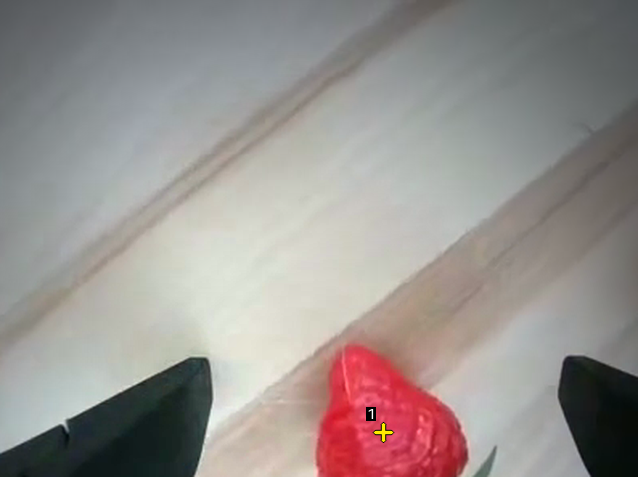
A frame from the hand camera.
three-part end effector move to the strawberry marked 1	2 mm to the left / 3 mm down / 13 mm back
